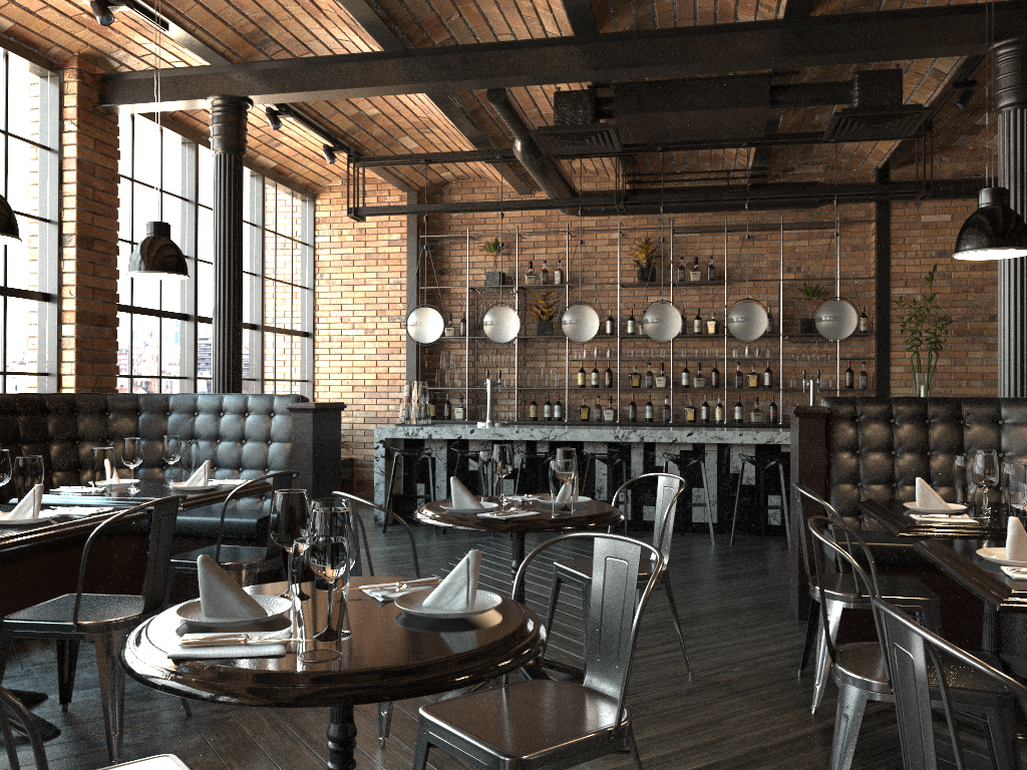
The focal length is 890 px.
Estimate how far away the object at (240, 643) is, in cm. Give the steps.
Edges: (174, 648), (297, 642)
Real size ≈ 22.9 cm
Size in the image = sqrt((297 - 174)^2 + (648 - 642)^2) = 123 px
Depth = focal length * real size / size in the image = 890 * 22.9 / 123 = 165.7 cm
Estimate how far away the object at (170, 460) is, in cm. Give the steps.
Edges: (172, 436), (169, 485)
Real size ≈ 24.7 cm
Size in the image = sqrt((172 - 169)^2 + (485 - 436)^2) = 49 px
Depth = focal length * real size / size in the image = 890 * 24.7 / 49 = 448.6 cm
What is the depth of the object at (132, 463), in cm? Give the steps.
Edges: (132, 437), (132, 493)
Real size ≈ 26.5 cm
Size in the image = 493 - 437 = 56 px
Depth = focal length * real size / size in the image = 890 * 26.5 / 56 = 421.2 cm
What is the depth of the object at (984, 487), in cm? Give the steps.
Edges: (985, 449), (985, 525)
Real size ≈ 28.6 cm
Size in the image = 525 - 449 = 76 px
Depth = focal length * real size / size in the image = 890 * 28.6 / 76 = 334.9 cm
